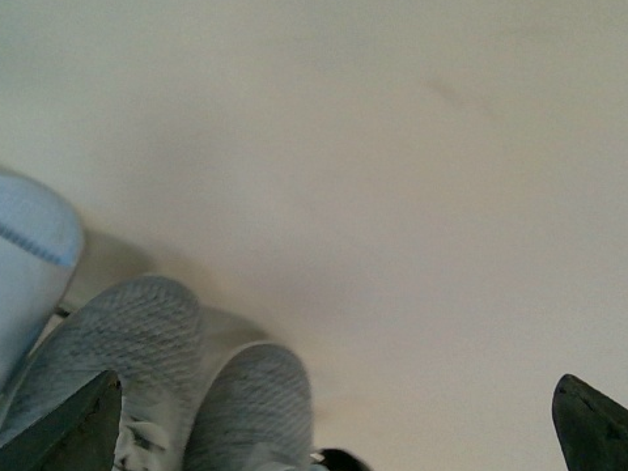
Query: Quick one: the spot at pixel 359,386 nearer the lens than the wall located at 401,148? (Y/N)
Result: N
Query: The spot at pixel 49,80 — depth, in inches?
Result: 8.5 in
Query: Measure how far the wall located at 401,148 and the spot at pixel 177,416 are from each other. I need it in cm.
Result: 15.6 cm
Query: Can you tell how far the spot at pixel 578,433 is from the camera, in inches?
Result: 3.5 in
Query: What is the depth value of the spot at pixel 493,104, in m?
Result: 0.180 m
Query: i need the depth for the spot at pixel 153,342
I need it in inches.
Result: 9.7 in
